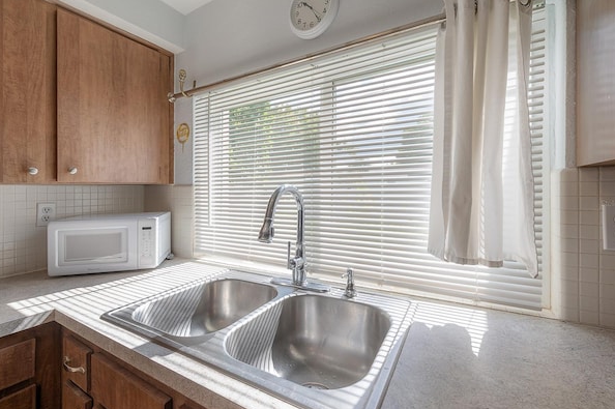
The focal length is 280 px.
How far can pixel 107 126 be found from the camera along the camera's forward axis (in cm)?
144

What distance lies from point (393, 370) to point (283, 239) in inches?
34.4

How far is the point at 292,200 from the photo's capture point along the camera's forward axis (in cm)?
139

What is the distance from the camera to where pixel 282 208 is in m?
1.42

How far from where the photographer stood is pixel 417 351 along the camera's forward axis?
70 centimetres

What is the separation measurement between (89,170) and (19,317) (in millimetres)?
726

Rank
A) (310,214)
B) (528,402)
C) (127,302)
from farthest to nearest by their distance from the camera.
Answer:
(310,214) > (127,302) > (528,402)

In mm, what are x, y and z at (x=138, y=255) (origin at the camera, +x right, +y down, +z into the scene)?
(-873, 261, 1430)

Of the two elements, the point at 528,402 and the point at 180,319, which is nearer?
the point at 528,402

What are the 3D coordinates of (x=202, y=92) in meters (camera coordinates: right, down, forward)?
(-0.61, -0.64, 1.59)

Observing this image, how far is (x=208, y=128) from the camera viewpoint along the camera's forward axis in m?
1.68

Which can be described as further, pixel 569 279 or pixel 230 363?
pixel 569 279

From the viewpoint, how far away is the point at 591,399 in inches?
21.2

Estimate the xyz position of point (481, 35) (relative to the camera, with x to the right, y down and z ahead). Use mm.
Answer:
(527, -510, 839)

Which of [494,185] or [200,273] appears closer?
[494,185]

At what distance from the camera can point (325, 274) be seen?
1.30m

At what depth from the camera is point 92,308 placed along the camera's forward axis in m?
0.96

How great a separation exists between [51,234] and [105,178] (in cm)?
34

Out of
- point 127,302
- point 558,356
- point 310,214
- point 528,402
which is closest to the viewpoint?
point 528,402

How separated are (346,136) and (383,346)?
33.0 inches

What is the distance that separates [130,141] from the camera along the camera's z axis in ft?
5.08

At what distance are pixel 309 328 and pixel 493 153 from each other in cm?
86

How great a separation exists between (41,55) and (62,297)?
41.1 inches
